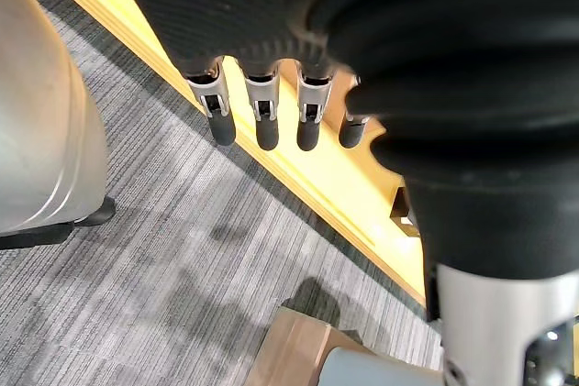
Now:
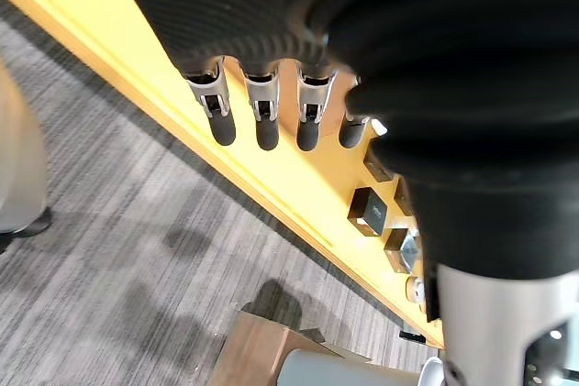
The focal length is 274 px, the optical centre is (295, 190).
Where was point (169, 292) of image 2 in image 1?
[215, 284]
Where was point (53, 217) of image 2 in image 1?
[116, 209]
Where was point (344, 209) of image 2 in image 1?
[387, 208]
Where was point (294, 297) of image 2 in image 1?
[332, 296]
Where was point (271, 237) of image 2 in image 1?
[309, 235]
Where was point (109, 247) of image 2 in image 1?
[163, 237]
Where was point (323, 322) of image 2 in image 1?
[361, 324]
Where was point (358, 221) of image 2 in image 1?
[402, 220]
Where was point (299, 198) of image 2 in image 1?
[341, 195]
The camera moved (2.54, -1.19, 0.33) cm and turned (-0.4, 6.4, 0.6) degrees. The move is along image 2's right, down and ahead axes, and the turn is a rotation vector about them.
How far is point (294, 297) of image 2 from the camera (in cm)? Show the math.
Same point in image 1: (332, 296)
Lens distortion: small
With the camera's turn undone = (332, 296) rotated by (0.4, -6.4, -0.6) degrees = (302, 293)
Disparity in x = 302 - 294 = 8 px, too small to triangulate
Depth by eye ~ 83.7 cm
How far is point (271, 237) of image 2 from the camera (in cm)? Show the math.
Same point in image 1: (309, 235)
Lens distortion: small
With the camera's turn undone = (309, 235) rotated by (0.4, -6.4, -0.6) degrees = (279, 233)
Disparity in x = 279 - 271 = 8 px, too small to triangulate
Depth by eye ~ 80.1 cm
